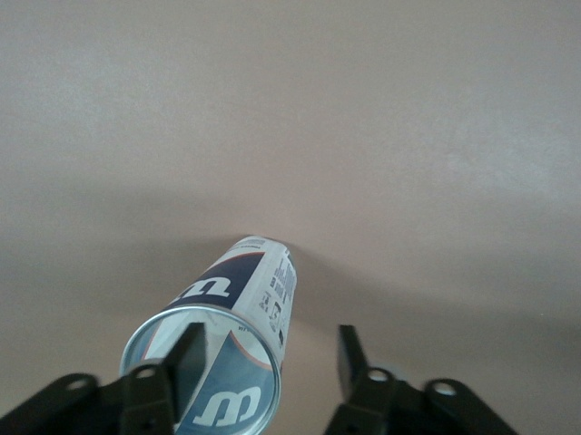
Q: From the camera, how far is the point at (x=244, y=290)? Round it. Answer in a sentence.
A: I'd estimate 7 inches.
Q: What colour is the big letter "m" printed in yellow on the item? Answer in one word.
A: White
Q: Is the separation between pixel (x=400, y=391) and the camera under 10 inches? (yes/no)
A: Yes
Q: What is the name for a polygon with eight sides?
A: An octagon
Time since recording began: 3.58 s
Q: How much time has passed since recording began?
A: 3.58 seconds have passed since recording began.
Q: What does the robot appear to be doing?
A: It seems to be reaching to pick something up.
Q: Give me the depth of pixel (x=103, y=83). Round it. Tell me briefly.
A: Approximately 14 inches.
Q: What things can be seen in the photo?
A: A can, gripper fingers, a plain surface
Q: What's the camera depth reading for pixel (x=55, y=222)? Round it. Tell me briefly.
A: Looks like 15 inches.
